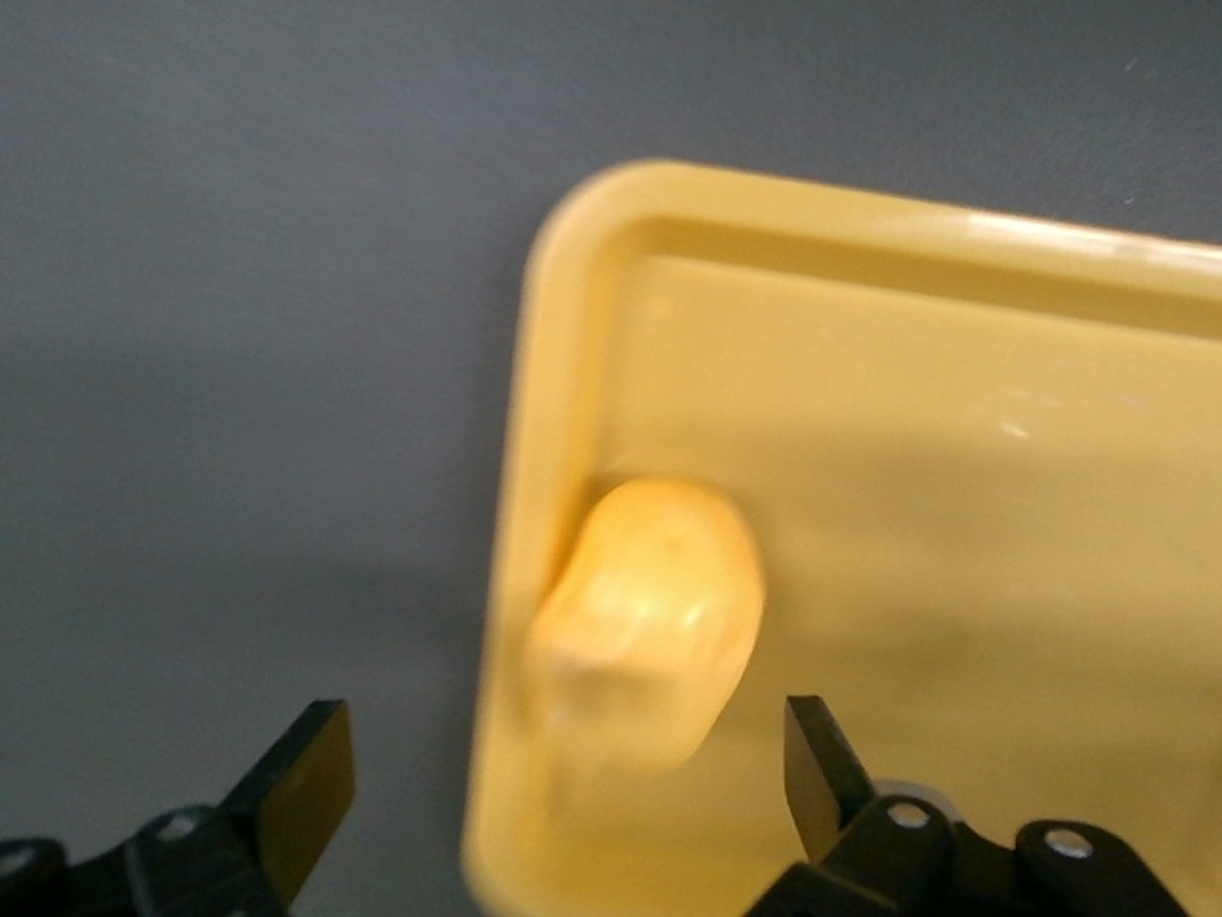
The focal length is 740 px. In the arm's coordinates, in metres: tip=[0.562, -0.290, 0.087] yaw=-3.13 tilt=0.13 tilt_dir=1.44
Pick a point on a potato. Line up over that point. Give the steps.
Potato: pixel (648, 619)
Going straight down, the gripper lands at: (586, 628)
Gap right in the picture ≈ 0.019 m
Gap up in the picture ≈ 0.003 m
Picture right, in the arm's axes = (cos(yaw), sin(yaw)) = (cos(-3.13), sin(-3.13)) = (-1.000, -0.012)
Picture up, in the arm's axes = (-sin(yaw), cos(yaw)) = (0.012, -1.000)
Move = gap right × picture right + gap up × picture up = 0.019 × (-1.000, -0.012) + 0.003 × (0.012, -1.000) = (-0.019, -0.003) m
Target = tip + move = (0.562, -0.290) + (-0.019, -0.003) = (0.543, -0.293) m
Length of the move = √((-0.019)² + (-0.003)²) = 0.019 m
Already lined up (within 0.02 m)? 0.019 < 0.02, so yes
